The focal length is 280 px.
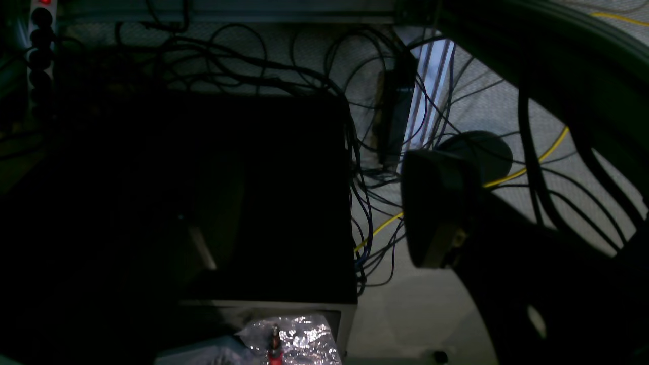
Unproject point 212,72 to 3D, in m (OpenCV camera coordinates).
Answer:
(-0.257, -0.248, 0.603)

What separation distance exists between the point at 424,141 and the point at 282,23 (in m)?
0.396

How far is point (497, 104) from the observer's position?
62.9cm

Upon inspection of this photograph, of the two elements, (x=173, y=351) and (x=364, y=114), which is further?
(x=364, y=114)

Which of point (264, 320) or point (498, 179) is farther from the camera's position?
point (498, 179)

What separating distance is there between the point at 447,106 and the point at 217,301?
0.598 metres

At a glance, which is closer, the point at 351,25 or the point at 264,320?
the point at 264,320

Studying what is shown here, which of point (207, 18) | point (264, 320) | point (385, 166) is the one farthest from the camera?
point (385, 166)

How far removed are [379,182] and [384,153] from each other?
0.307 ft

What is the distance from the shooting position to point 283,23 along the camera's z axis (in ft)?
1.768

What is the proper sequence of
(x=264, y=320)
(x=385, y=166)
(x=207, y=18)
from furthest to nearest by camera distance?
1. (x=385, y=166)
2. (x=207, y=18)
3. (x=264, y=320)

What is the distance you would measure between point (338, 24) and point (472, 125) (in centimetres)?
38.6

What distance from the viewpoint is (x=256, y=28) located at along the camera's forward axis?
1.791 ft

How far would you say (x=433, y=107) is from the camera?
61.0cm

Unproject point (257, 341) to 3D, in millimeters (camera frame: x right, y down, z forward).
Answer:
(-79, 171, 300)

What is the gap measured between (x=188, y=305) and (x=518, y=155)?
0.780m

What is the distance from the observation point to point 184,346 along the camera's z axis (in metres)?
0.296

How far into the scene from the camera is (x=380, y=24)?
52.1 centimetres

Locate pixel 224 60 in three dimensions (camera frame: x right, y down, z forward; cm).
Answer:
(-22.4, -26.7, 58.5)

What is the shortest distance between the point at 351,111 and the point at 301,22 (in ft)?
0.702

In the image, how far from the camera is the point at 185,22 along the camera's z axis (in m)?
0.503

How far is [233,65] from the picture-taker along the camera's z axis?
59.2 cm

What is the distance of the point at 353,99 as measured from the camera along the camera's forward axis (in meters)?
0.627
